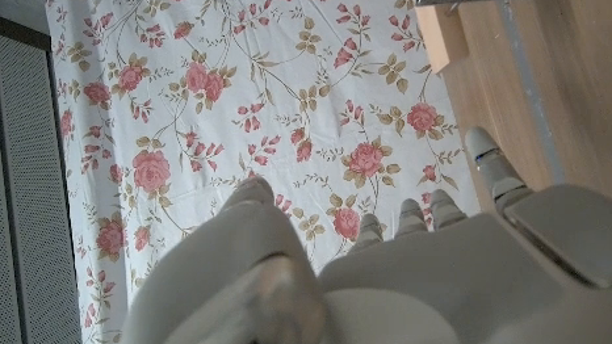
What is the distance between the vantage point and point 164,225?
2.077 ft

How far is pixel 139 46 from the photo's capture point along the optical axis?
692 mm

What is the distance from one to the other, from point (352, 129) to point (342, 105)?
0.046 meters

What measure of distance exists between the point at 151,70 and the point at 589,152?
0.750 metres

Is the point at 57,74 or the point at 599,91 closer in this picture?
the point at 599,91

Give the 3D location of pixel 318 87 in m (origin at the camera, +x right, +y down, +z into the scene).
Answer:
(0.027, -0.150, 0.553)

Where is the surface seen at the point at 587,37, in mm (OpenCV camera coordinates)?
(154, -68, 141)

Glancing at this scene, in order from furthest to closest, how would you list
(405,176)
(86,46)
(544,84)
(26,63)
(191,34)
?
1. (26,63)
2. (86,46)
3. (191,34)
4. (405,176)
5. (544,84)

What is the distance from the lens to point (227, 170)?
1.978 ft

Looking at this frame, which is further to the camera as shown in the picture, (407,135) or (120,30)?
(120,30)

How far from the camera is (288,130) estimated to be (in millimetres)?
567

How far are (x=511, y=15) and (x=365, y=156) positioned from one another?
32.4 cm

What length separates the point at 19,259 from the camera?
4.180 ft

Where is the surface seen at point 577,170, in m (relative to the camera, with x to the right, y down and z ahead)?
(0.185, -0.001, 0.180)

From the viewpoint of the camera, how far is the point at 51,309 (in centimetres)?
132.2

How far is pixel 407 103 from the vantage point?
49.7 centimetres

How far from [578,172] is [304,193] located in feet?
1.365

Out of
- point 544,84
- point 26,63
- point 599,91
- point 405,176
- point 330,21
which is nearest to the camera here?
point 599,91

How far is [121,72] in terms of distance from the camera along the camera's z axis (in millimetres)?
697

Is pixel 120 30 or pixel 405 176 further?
pixel 120 30

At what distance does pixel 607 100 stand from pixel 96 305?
83.4cm

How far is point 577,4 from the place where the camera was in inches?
5.60

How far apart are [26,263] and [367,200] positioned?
1448mm
